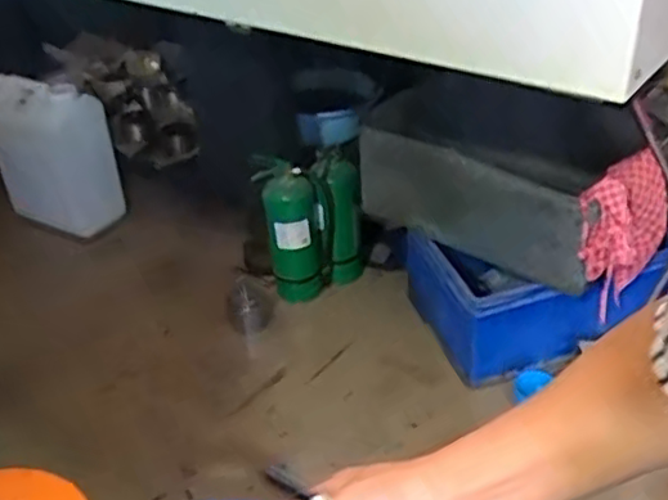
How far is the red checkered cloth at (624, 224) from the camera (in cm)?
148.3
